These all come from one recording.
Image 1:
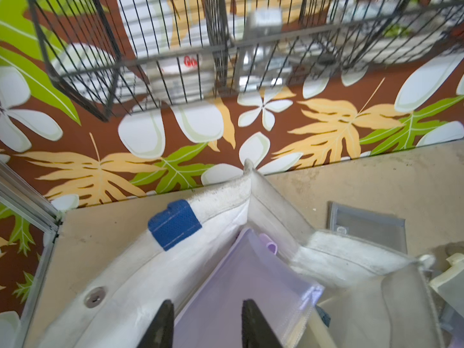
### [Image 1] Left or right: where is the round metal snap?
left

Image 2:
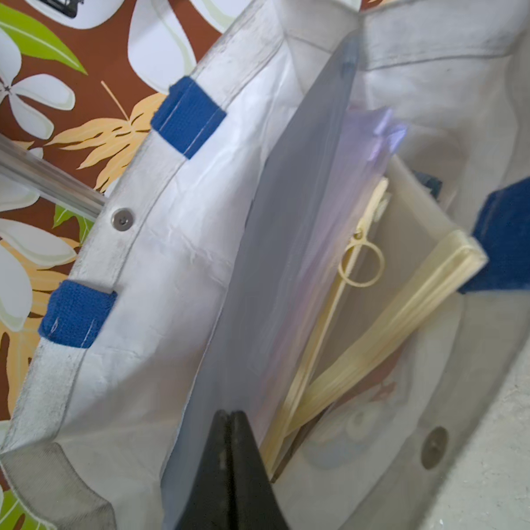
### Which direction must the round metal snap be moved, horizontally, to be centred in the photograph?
left

